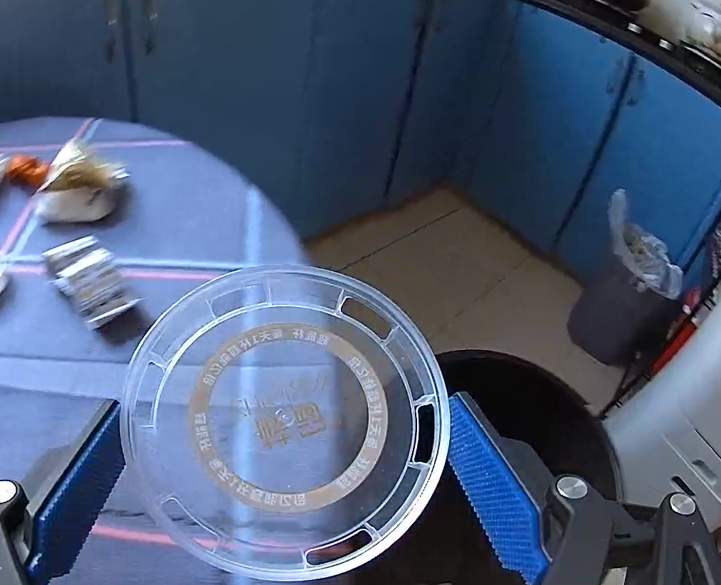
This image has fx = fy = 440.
Which is further off, the point at (1, 365) or the point at (351, 25)? Tell me briefly.

The point at (351, 25) is more distant.

Which is further off, the point at (448, 262) or the point at (390, 330)? Tell me briefly.

The point at (448, 262) is more distant.

Which is further off, the point at (85, 442) or the point at (442, 290)? Tell me briefly.

The point at (442, 290) is more distant.

Could you estimate how far the point at (264, 510) is from the camera? (Unit: centimetres) Tell me briefly.

The point at (264, 510) sits about 10.4 cm away.

What distance separates the point at (85, 442) from the point at (448, 262)? (Unit: centimetres) Tell me briefly.

That's roughly 125.1 cm.

Give the 3D distance separating the point at (351, 25) and the point at (442, 290). (Unit: centimetres) Tell me briefly.

Approximately 71.7 cm.

